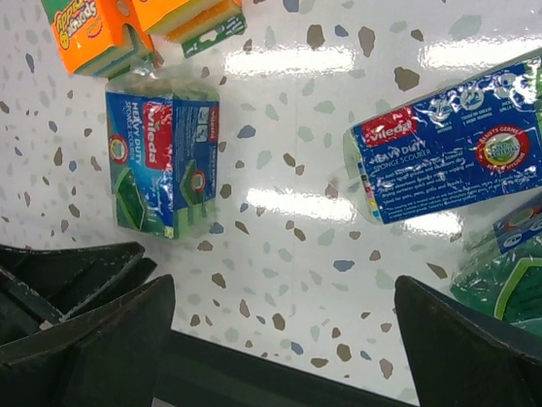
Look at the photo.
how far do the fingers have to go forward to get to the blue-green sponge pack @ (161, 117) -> 18.1cm.
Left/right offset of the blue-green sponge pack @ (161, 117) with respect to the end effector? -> 9.7cm left to line up with the blue-green sponge pack @ (161, 117).
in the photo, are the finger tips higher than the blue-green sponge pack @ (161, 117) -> No.
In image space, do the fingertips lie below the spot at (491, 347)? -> No.
